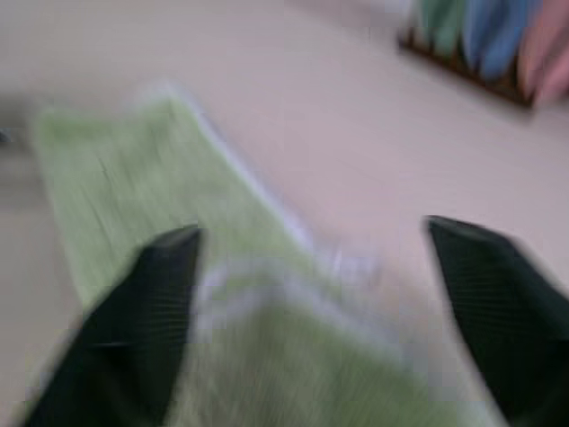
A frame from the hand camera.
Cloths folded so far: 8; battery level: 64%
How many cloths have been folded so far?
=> 8 cloths
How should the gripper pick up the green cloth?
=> Pinch a raised fold or an edge gently and lift it slowly so it doesn't snag.
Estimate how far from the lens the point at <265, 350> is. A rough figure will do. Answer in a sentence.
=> I'd say 15 cm.
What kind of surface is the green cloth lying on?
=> A plain, pale surface
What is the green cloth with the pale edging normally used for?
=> Wiping or drying things
